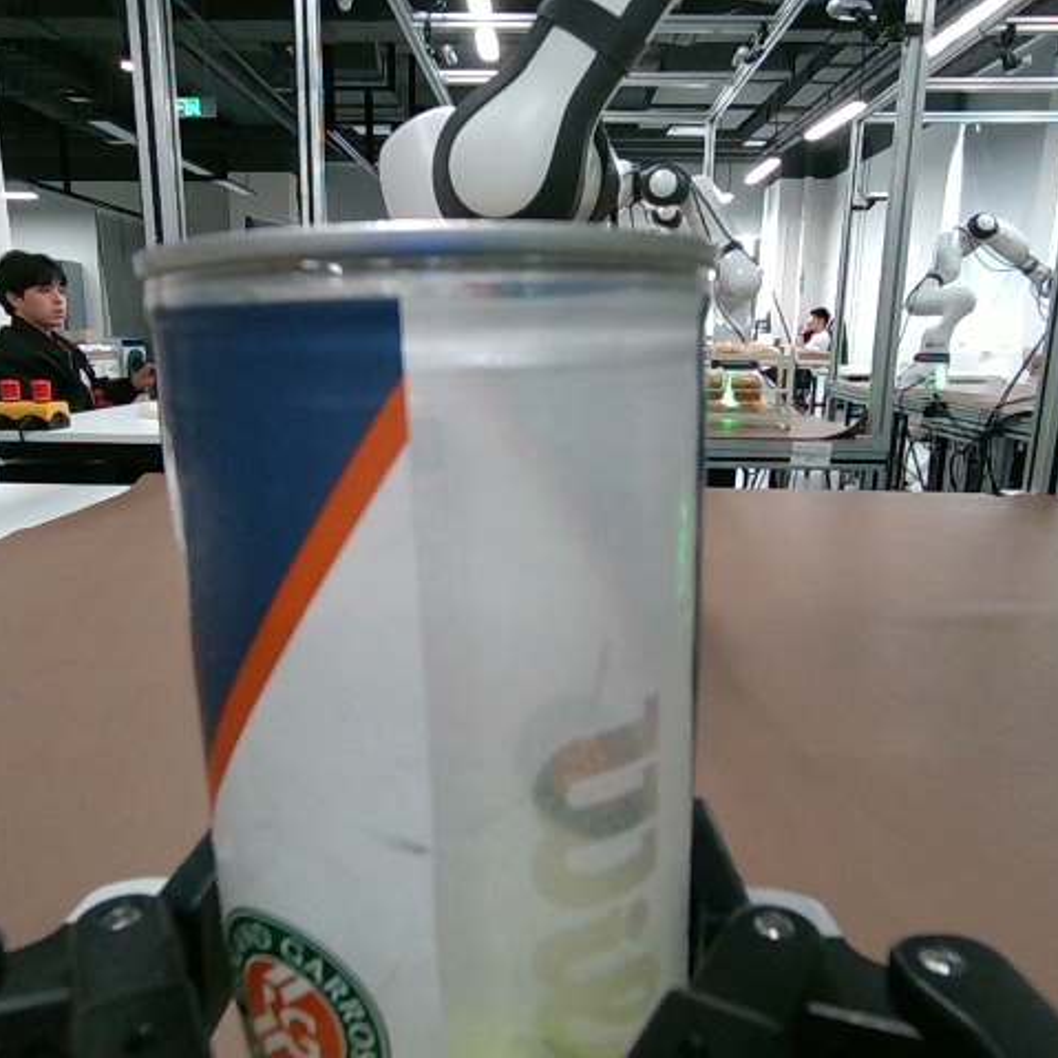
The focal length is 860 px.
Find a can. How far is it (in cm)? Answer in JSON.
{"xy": [434, 422], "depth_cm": 8.3}
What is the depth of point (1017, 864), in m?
0.335
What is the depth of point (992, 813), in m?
0.371
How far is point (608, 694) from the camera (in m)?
0.096
